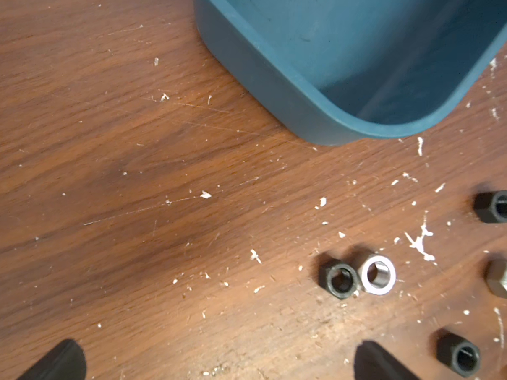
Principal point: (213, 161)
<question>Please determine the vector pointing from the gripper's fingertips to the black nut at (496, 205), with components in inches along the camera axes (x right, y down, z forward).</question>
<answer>(7.9, -1.5, 4.2)</answer>
